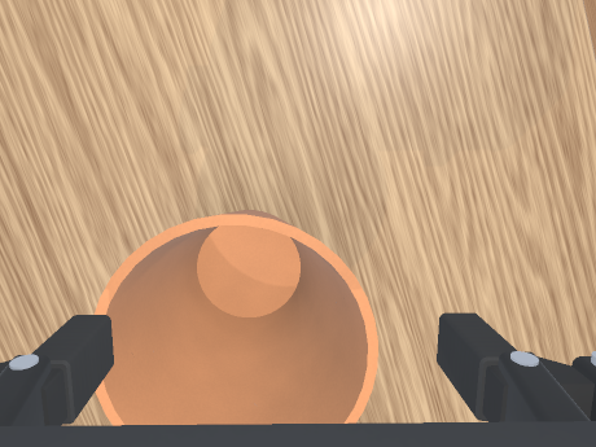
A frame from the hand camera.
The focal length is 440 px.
> How much is the distance from the spot at <48, 324> to the cup at <237, 328>?
9.7 cm
> How much is the distance from the spot at <16, 337> to the spot at <38, 18>?
15.4 cm
> How much is the distance from the spot at <375, 340> to the spot at <154, 363>?
7.7 cm
> How much is the distance from the spot at <209, 47> to the spot at <448, 270>?
16.0 cm
> What's the depth to the cup at <237, 328>?
20.7 cm
> Guess how far the spot at <48, 324> is from the lens.
21.5 cm
> Depth check: is the spot at <375, 340> in front of the spot at <209, 47> from the camera's point of view? Write 1 for yes and 0 for no.
1
